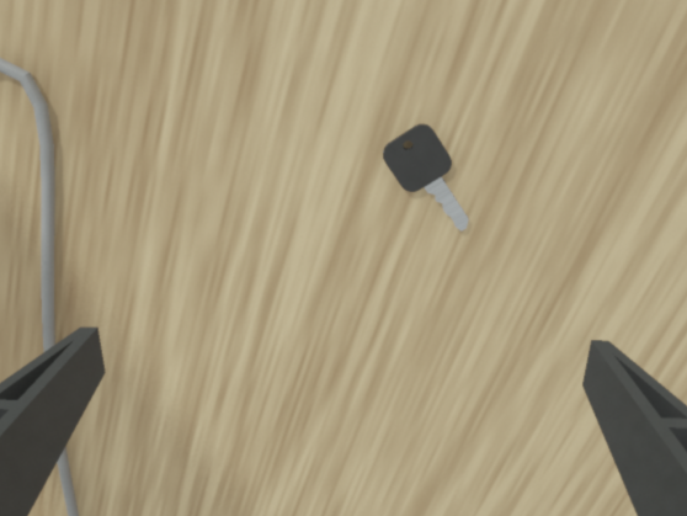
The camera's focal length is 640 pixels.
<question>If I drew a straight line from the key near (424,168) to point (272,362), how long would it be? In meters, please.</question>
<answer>~0.118 m</answer>
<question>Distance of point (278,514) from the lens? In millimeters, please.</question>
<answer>~345 mm</answer>
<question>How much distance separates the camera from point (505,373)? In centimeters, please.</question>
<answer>~29.8 cm</answer>
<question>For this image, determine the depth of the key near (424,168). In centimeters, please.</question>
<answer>~25.5 cm</answer>
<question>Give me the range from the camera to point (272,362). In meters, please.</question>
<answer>~0.303 m</answer>
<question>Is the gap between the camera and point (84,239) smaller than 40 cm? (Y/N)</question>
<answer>Y</answer>
